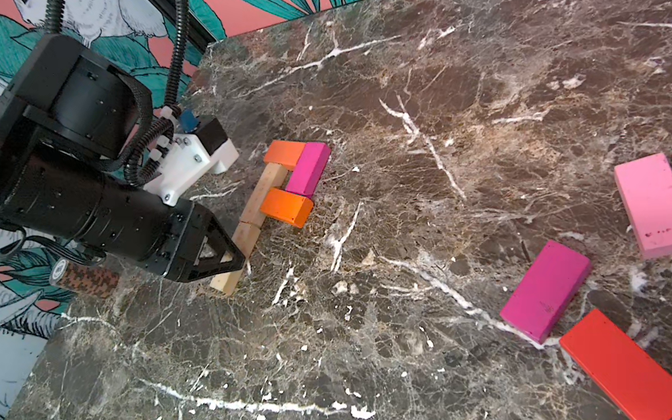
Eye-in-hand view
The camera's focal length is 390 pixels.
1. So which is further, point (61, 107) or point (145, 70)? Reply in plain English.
Point (145, 70) is further away.
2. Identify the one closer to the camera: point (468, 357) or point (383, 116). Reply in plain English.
Pretty sure it's point (468, 357).
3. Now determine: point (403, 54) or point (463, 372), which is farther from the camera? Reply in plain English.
The more distant is point (403, 54).
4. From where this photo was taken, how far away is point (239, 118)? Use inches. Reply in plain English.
23.4 inches, roughly.
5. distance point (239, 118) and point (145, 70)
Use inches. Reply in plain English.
Best guess: 11.1 inches.
